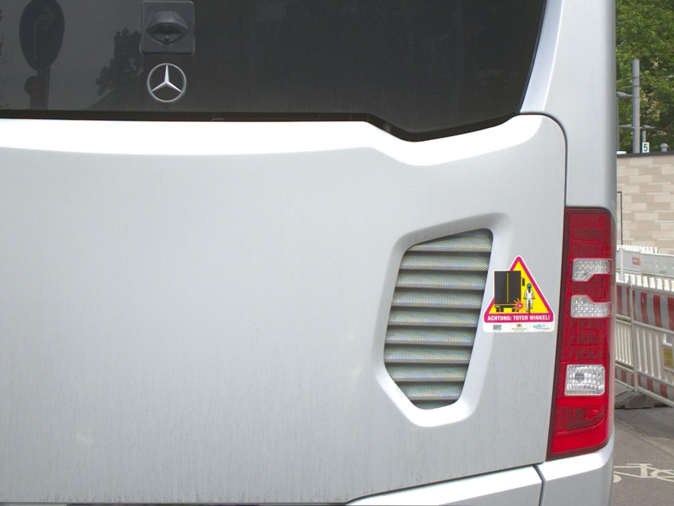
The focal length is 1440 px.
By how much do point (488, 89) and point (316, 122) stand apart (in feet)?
1.54

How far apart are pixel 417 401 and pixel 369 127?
0.74 metres

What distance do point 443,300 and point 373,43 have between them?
2.33 feet

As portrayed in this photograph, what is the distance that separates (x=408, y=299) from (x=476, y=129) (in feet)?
1.60

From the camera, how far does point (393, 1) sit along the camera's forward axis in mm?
3757

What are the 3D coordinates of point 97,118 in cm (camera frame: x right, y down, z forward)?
(-63, -35, 383)

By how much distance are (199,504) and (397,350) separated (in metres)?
0.66

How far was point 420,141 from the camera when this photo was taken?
3.87m

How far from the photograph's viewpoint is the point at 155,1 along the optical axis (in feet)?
12.5

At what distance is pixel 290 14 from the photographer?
3815mm

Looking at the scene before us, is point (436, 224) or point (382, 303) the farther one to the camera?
point (436, 224)

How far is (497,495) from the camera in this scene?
3.86m

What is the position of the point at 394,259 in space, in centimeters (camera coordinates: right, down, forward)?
(15, 2, 379)

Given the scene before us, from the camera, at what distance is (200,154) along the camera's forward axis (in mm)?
3819

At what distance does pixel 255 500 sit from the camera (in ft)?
12.5

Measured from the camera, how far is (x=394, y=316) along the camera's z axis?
3858mm

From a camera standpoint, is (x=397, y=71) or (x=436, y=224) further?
(x=436, y=224)

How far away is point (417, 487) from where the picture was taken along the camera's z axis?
3830 millimetres

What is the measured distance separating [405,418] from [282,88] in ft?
3.05

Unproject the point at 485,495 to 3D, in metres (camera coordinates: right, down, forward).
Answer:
(0.40, 0.64, 3.85)
